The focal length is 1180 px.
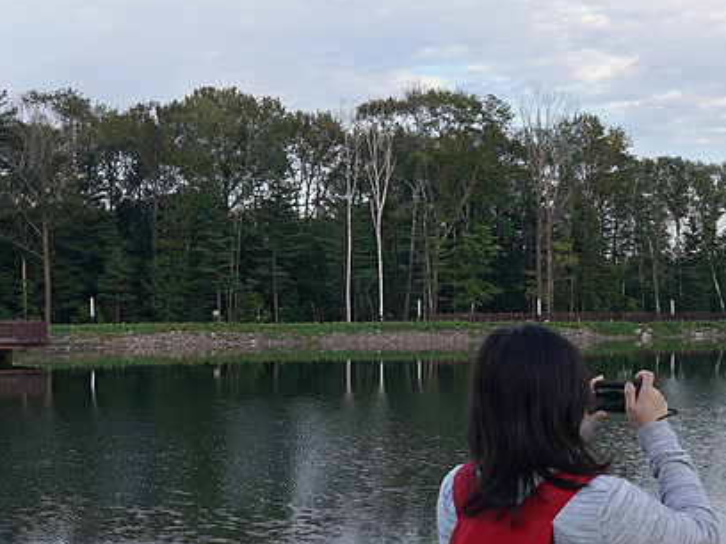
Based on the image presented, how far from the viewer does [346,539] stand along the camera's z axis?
12.5 metres

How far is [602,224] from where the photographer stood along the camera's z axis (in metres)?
73.4

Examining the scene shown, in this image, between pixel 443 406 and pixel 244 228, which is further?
pixel 244 228

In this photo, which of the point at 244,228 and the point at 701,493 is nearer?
the point at 701,493

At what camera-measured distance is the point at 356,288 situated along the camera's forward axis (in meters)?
62.4

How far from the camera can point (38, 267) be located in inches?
2387

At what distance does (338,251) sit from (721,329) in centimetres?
2107

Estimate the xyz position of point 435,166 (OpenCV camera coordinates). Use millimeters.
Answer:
(4031, -5722, 64623)

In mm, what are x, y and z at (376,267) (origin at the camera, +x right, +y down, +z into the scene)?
(797, -183, 61837)

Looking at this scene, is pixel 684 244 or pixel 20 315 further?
pixel 684 244

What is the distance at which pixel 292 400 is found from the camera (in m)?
27.8

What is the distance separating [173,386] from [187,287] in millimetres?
27023

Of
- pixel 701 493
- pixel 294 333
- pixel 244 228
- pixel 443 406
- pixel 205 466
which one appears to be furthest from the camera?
pixel 244 228

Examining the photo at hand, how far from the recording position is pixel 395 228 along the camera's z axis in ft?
205

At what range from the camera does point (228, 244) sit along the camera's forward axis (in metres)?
59.6

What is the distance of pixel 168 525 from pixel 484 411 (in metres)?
11.8

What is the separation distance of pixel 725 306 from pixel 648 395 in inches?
2863

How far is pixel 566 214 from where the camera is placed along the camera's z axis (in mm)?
68519

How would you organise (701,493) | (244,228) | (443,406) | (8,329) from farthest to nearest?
(244,228) → (8,329) → (443,406) → (701,493)

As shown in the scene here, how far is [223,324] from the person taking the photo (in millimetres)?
52873

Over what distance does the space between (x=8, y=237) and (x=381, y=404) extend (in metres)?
35.0

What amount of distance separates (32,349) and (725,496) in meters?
37.6

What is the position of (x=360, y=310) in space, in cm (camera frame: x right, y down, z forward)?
(-4, 208, 6284)
